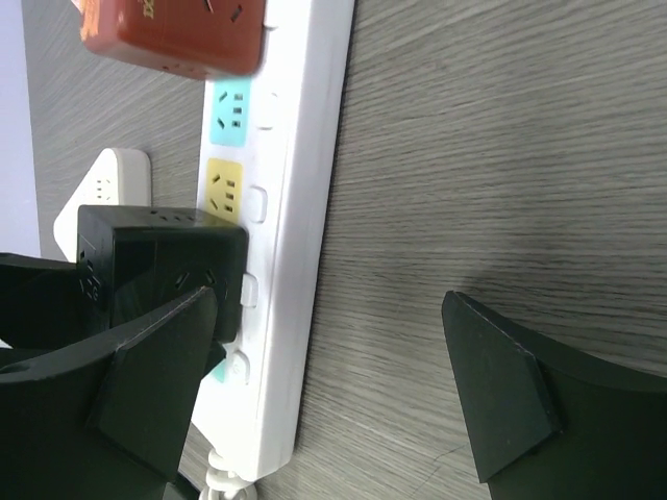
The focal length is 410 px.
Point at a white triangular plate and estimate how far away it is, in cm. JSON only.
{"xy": [99, 192], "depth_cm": 33.7}
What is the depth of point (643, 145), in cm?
11.2
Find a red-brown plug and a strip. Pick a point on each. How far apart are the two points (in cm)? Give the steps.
Red-brown plug: at (172, 31), depth ≈ 15.9 cm
Strip: at (303, 156), depth ≈ 17.8 cm
Gap in the image plane ≈ 6.8 cm
Depth gap = 17.8 − 15.9 = 1.9 cm
Straight-line distance = √(gap in the image plane² + depth gap²) = √(6.8² + 1.9²) = 7.1 cm
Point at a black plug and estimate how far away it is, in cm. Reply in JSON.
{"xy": [157, 251], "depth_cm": 16.7}
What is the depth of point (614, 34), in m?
0.115
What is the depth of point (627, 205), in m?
0.116
